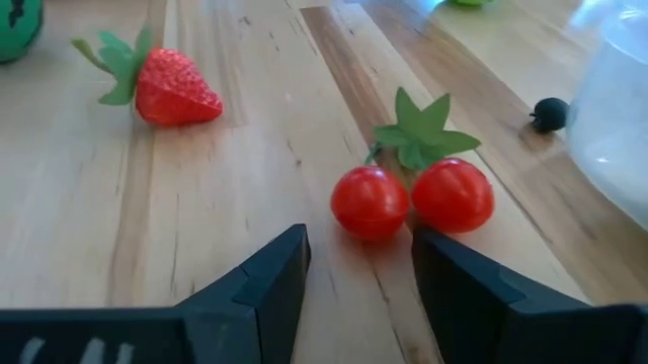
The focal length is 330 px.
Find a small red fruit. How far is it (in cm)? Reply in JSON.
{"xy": [370, 198], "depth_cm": 10.8}
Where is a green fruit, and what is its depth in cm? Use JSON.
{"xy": [18, 26], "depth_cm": 17.7}
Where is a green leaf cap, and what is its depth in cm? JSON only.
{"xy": [119, 61], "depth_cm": 14.9}
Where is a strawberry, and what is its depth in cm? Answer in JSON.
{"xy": [156, 74], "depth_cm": 14.5}
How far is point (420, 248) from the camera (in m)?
0.095
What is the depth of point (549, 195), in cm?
13.7
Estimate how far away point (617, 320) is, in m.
0.038
